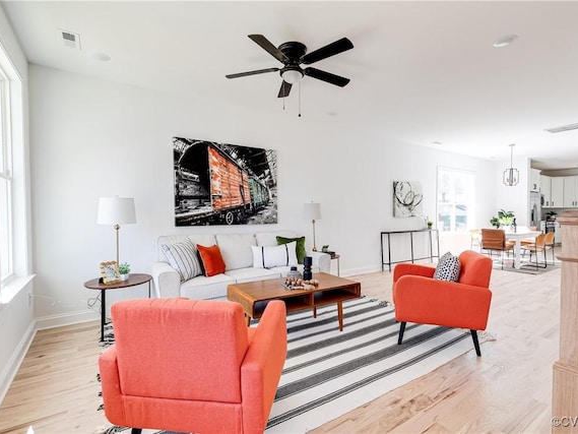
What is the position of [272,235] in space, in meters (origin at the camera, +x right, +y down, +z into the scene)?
(-0.24, 0.27, 4.49)

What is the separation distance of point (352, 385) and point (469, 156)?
7.76 metres

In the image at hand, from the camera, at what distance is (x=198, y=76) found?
3.39 meters

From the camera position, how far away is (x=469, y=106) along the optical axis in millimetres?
4290

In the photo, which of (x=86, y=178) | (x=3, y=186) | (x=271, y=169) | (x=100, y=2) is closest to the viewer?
(x=100, y=2)

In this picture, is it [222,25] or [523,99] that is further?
[523,99]

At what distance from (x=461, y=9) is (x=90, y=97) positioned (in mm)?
3697

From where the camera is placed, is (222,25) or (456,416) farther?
(222,25)

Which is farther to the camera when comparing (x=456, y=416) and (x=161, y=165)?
(x=161, y=165)

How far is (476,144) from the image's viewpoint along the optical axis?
22.0 feet

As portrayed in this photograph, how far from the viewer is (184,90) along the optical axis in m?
3.82

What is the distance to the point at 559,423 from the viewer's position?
1.39m

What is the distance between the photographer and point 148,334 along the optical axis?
4.37 feet

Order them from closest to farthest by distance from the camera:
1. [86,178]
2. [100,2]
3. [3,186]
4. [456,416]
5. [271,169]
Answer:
[456,416], [100,2], [3,186], [86,178], [271,169]

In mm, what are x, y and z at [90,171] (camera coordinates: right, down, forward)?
(-2235, -515, 3443)

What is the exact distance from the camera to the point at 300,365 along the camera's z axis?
2386mm

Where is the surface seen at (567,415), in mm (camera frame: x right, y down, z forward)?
(1266, 901, 1385)

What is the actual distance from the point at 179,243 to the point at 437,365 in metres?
2.87

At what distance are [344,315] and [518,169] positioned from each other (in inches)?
301

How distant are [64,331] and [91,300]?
40 centimetres

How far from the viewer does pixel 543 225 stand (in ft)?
30.4

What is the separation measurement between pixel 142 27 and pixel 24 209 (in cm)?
203

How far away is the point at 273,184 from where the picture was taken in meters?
4.72
